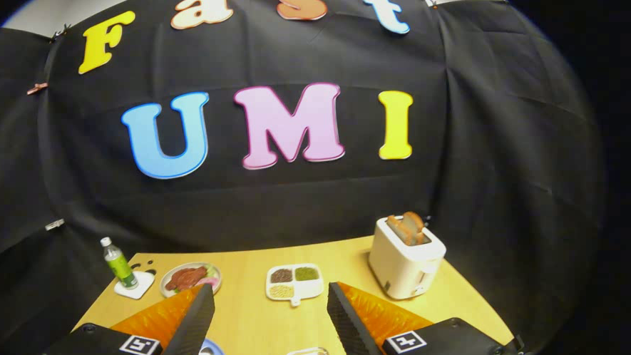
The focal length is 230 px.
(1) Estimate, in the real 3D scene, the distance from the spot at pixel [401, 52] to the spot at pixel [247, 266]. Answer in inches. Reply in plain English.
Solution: The spot at pixel [401, 52] and the spot at pixel [247, 266] are 41.8 inches apart.
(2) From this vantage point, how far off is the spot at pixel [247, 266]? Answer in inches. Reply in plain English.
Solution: Along the camera's viewing axis, the spot at pixel [247, 266] is 26.7 inches out.
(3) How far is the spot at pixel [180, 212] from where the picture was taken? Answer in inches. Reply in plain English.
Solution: The range from the camera to the spot at pixel [180, 212] is 28.6 inches.
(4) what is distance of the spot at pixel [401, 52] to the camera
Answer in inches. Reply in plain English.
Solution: The spot at pixel [401, 52] is at a depth of 29.3 inches.
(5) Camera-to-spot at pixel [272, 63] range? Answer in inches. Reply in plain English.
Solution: The spot at pixel [272, 63] has a depth from the camera of 26.0 inches.
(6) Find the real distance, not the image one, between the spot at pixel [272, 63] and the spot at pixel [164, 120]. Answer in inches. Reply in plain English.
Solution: The distance of the spot at pixel [272, 63] from the spot at pixel [164, 120] is about 16.2 inches.
